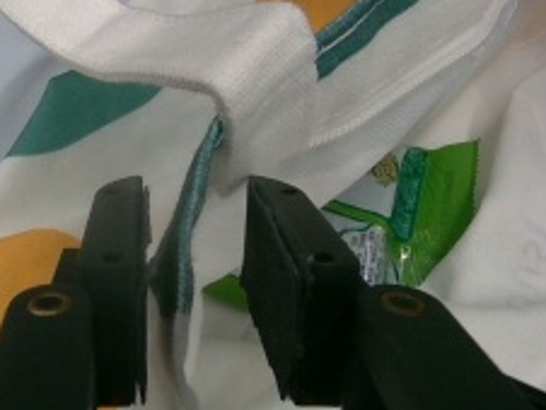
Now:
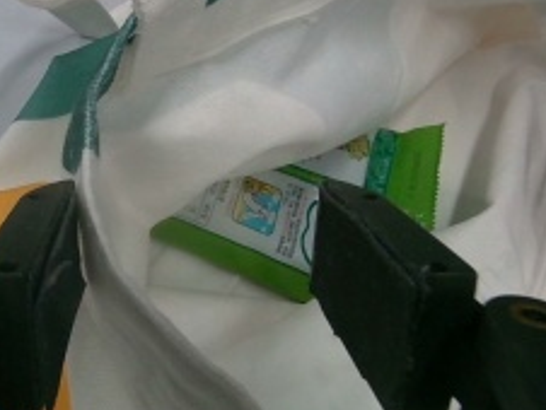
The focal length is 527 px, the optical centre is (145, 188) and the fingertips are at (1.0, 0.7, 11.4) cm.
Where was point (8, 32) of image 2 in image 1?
[1, 46]
